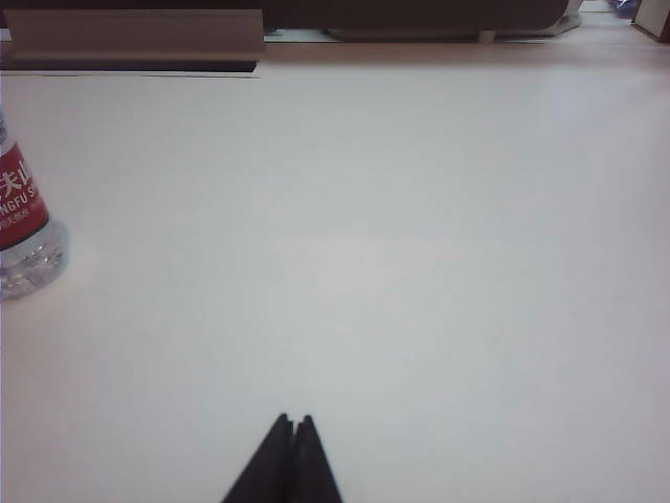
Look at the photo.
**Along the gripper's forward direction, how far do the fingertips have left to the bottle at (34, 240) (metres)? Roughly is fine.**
0.16 m forward.

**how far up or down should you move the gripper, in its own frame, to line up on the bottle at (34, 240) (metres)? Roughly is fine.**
The up/down offset of the bottle at (34, 240) from the tool axis, in gripper coordinates, is 0.05 m down.

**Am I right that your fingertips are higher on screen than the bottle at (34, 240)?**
No.

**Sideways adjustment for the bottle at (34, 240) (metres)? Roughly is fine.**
Roughly 0.16 m to the left for the bottle at (34, 240).

